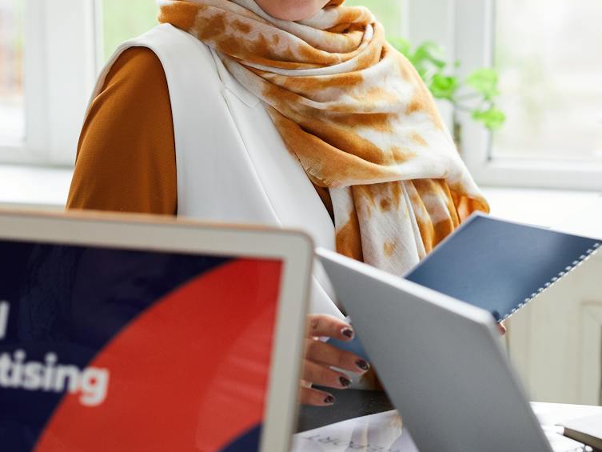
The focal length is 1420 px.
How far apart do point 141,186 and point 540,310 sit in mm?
983

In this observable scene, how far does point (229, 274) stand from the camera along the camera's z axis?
0.92m

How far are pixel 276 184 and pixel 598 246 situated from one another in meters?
0.84

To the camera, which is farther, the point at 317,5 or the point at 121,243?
the point at 317,5

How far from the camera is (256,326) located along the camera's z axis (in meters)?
0.90

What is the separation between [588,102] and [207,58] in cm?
127

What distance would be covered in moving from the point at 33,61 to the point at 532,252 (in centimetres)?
218

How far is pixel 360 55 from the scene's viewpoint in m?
2.01

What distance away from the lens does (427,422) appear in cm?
109

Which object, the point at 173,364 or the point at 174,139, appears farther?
the point at 174,139

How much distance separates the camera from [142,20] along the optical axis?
3098 millimetres

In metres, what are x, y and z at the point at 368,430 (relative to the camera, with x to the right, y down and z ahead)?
(0.06, 0.19, 1.31)

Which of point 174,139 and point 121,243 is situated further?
point 174,139

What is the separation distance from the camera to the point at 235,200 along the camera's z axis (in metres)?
1.83

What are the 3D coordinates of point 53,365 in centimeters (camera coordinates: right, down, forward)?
(-16, 9, 93)

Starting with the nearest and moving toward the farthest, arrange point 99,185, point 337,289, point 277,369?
point 277,369
point 337,289
point 99,185

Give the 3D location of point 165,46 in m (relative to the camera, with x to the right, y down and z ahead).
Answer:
(-0.18, -0.24, 1.88)

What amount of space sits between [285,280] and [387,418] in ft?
1.58

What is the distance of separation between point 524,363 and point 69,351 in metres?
1.74

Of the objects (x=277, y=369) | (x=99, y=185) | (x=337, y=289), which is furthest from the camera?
(x=99, y=185)

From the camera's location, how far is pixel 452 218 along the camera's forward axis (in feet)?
6.63

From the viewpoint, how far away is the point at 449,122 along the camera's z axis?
2891 millimetres

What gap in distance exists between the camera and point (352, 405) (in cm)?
140
